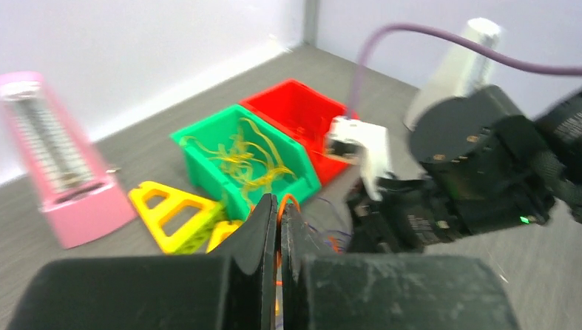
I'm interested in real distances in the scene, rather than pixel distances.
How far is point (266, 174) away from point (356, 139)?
21.9 cm

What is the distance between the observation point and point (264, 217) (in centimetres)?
11.4

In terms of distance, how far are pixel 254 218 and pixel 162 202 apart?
380 millimetres

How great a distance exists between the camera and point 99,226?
1.310ft

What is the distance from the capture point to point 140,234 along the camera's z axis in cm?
41.5

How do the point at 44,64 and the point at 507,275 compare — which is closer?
the point at 507,275

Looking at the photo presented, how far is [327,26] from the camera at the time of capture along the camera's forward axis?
846 mm

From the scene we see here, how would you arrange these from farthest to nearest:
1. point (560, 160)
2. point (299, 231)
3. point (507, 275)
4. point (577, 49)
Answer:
point (577, 49) > point (507, 275) > point (560, 160) > point (299, 231)

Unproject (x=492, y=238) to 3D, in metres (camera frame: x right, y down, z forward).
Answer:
(0.274, 0.100, 0.432)

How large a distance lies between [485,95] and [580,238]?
0.386 m

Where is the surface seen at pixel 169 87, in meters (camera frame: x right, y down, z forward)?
(-0.242, -0.154, 0.634)

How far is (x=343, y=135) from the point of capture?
0.959 feet

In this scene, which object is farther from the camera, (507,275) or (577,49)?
(577,49)

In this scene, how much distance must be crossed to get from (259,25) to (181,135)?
42.4cm

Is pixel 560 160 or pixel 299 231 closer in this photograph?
pixel 299 231

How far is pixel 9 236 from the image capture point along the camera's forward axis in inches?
15.93

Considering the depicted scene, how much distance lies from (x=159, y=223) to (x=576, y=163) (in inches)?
16.39

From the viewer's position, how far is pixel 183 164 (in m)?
0.512

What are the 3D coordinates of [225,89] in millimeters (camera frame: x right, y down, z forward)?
(-140, -160, 681)

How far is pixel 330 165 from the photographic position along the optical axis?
0.462 meters

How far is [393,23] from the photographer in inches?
28.77

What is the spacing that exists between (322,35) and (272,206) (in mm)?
832

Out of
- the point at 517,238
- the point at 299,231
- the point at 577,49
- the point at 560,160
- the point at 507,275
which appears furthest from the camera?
the point at 577,49
